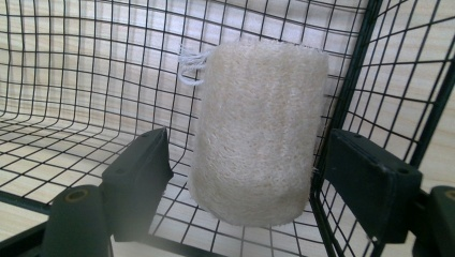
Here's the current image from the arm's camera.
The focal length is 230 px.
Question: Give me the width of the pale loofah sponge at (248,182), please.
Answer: About 5.3 cm

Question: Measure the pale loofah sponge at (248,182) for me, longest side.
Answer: About 7.8 cm

